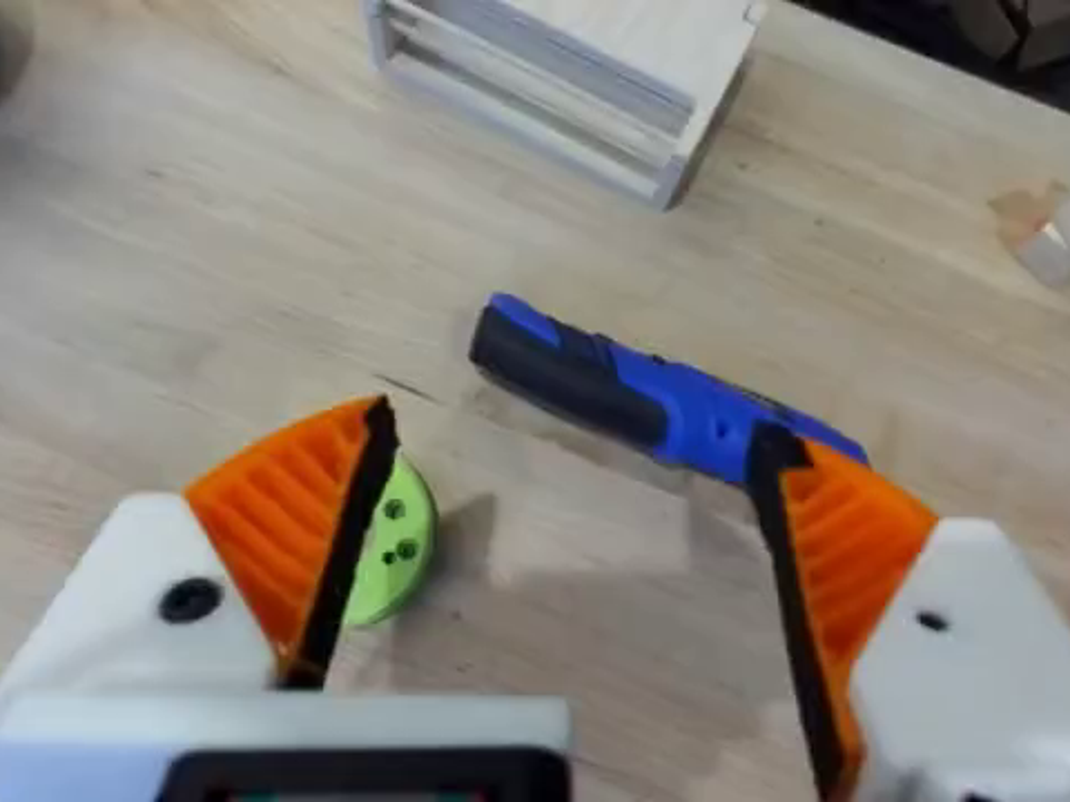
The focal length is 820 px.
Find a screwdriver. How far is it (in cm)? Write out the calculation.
Position in the image: (658, 402)
Edges: (647, 454), (684, 363)
Apparent size = √((684 - 647)² + (454 - 363)²) = 98 px
Actual size ≈ 4.7 cm
Depth = focal length · actual size / apparent size = 820 · 4.7 / 98 = 39.3 cm
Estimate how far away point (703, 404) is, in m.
0.373
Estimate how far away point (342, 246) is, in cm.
42.7
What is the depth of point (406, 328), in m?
0.418
